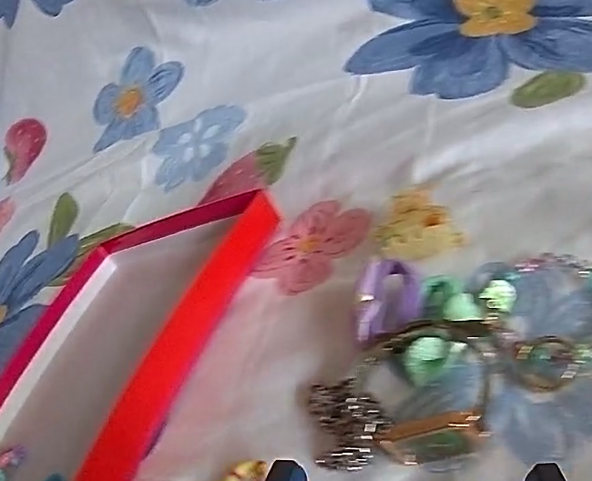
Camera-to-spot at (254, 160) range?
Approximately 0.480 metres
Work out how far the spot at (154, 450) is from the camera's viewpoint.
Approximately 0.270 metres
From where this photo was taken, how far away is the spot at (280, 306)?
Approximately 0.317 metres
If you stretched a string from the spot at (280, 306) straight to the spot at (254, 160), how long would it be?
Approximately 0.196 metres
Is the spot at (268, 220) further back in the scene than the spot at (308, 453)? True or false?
True
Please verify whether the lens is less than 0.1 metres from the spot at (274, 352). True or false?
False
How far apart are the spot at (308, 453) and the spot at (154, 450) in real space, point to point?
Approximately 0.093 metres
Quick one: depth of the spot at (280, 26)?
Approximately 0.585 metres
